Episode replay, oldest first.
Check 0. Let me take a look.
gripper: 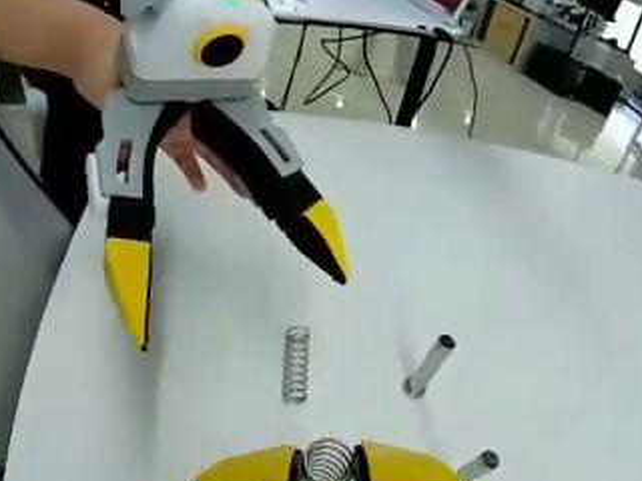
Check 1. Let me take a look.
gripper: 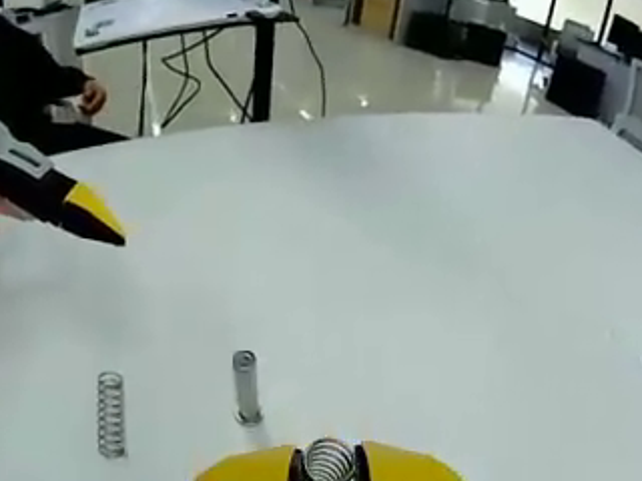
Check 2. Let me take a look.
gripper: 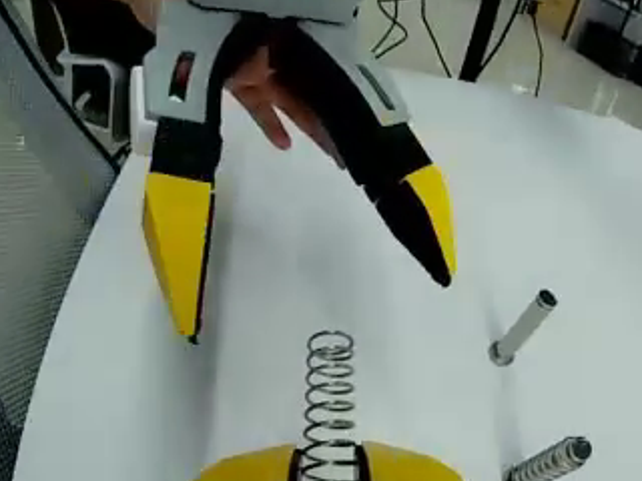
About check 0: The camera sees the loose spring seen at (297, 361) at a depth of 27 centimetres.
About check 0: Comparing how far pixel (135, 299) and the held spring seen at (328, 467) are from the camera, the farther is pixel (135, 299).
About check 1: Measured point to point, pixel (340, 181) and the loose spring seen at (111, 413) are 33 centimetres apart.
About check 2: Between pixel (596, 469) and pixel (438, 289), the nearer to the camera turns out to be pixel (596, 469).
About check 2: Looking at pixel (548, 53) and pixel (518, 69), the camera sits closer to pixel (518, 69).
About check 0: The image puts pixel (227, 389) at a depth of 25 centimetres.
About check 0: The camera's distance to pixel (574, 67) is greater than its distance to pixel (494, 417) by 365 centimetres.
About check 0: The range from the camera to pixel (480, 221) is 44 centimetres.
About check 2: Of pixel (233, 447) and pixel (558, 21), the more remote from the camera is pixel (558, 21).
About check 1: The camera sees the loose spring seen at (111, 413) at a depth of 21 centimetres.
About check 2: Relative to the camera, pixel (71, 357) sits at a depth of 20 centimetres.
